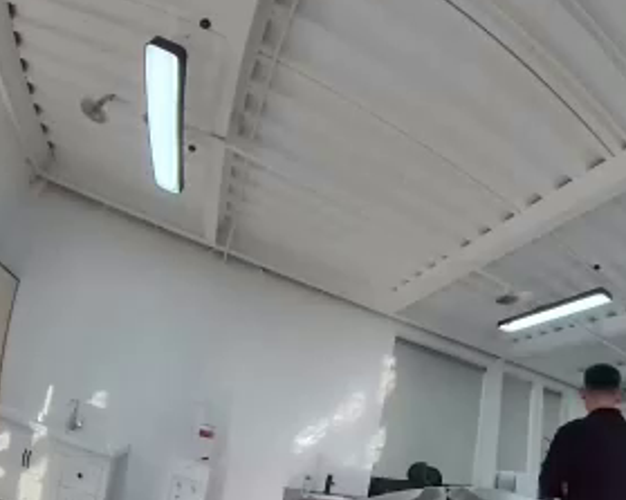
Question: From this vantage point, how far off is the surface at (550, 274)?
a. 3.86 metres
b. 2.58 metres
c. 5.78 metres
Answer: b

Question: The surface at (330, 422) is how far from the camera?
a. 3.31 metres
b. 10.47 metres
c. 5.89 metres
d. 18.61 metres
Answer: a

Question: what is distance between the surface at (398, 458) and the surface at (321, 458)
a. 1.78 metres
b. 0.96 metres
Answer: b

Question: What distance separates the surface at (321, 458) from the camera?
a. 1.71 metres
b. 3.12 metres
c. 5.70 metres
Answer: b

